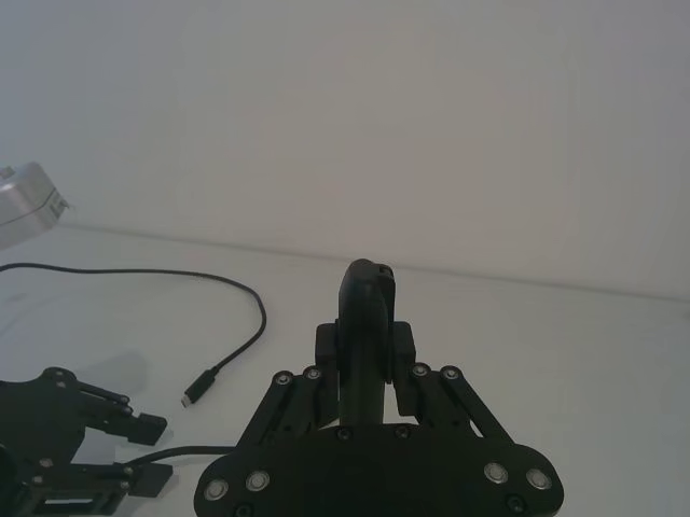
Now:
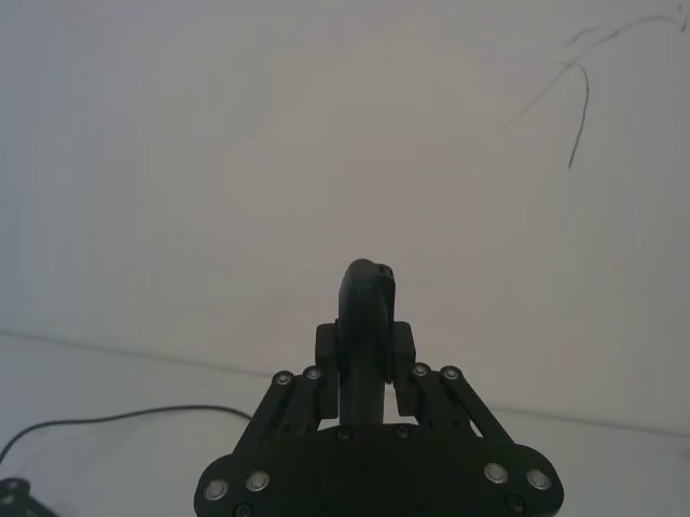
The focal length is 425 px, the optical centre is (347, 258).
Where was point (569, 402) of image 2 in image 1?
[576, 272]
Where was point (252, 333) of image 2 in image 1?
[244, 205]
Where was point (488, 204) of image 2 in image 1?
[513, 46]
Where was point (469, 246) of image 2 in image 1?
[486, 98]
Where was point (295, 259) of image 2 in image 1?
[291, 117]
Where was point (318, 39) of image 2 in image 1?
out of view
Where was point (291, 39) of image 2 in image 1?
out of view
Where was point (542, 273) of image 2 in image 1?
[565, 129]
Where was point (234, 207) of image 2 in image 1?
[219, 55]
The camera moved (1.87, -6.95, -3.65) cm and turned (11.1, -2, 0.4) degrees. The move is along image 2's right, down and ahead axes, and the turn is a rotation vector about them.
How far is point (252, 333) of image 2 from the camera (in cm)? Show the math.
In image 1: (244, 205)
Lens distortion: small
With the camera's turn undone = (244, 205) rotated by (-11.1, 2, -0.4) degrees = (260, 288)
Disparity in y = 288 - 333 = -45 px
Pixels from centre = 288 - 258 = 30 px
Depth = (focal length * move down - pixels from centre * move ahead) / disparity = (425 * (-6.95) - 30 * (-3.65)) / (-45) = (-2953.75 - (-109.5)) / (-45) = -2844.25 / (-45) = 63.2 cm
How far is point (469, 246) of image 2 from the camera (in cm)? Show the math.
In image 1: (486, 98)
Lens distortion: small
With the camera's turn undone = (486, 98) rotated by (-11.1, 2, -0.4) degrees = (494, 184)
Disparity in y = 184 - 246 = -62 px
Pixels from centre = 184 - 258 = -74 px
Depth = (focal length * move down - pixels from centre * move ahead) / disparity = (425 * (-6.95) - (-74) * (-3.65)) / (-62) = (-2953.75 - 270.1) / (-62) = -3223.85 / (-62) = 52.0 cm
